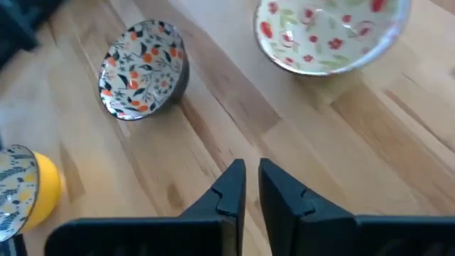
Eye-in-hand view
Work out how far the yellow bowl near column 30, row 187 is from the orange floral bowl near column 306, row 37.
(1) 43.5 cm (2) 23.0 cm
1
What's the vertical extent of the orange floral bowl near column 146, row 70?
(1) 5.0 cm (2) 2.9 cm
1
